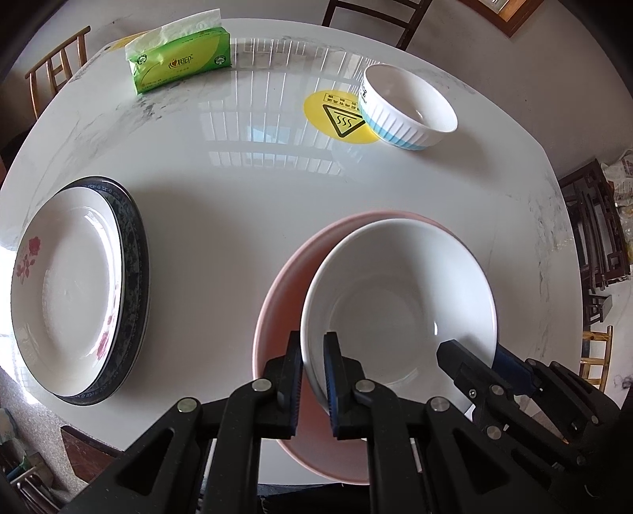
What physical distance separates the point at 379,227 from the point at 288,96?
0.223 metres

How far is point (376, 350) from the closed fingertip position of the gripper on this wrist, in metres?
0.054

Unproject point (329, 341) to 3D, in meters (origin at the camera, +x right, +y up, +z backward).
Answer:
(0.008, -0.031, -0.107)

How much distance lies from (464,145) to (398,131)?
179 millimetres

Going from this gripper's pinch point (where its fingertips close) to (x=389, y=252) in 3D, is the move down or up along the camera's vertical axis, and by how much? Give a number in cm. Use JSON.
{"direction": "up", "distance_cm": 4.7}

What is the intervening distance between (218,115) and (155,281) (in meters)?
0.181

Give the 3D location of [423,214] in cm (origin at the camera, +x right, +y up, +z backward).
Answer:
(11.5, 6.1, -22.6)

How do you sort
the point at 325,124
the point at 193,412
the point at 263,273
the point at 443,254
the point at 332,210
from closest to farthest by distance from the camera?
the point at 193,412
the point at 443,254
the point at 263,273
the point at 332,210
the point at 325,124

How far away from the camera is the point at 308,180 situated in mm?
207

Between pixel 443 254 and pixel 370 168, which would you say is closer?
pixel 443 254

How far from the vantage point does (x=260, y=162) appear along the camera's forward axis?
201mm

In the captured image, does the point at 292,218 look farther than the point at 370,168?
No

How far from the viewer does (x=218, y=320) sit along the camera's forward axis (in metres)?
0.169

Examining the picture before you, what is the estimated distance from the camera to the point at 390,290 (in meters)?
0.153

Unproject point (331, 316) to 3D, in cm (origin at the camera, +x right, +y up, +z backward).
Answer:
(1.1, -2.5, -13.7)

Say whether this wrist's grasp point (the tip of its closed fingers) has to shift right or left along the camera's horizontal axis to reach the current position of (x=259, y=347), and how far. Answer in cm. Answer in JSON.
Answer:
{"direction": "left", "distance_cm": 2.2}

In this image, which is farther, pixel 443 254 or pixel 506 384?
pixel 443 254

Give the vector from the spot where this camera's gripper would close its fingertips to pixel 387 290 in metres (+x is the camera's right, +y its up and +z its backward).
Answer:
(0.049, 0.023, -0.023)

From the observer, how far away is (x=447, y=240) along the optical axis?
120 mm

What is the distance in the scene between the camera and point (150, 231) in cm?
16.9

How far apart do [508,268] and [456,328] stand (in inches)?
7.89

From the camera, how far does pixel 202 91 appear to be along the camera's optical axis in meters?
0.208

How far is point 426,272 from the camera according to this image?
0.141 m

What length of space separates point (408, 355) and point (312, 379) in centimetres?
9.0

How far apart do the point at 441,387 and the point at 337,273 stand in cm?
10.2

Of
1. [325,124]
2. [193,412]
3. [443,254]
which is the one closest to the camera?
[193,412]

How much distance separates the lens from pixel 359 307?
15.1 centimetres
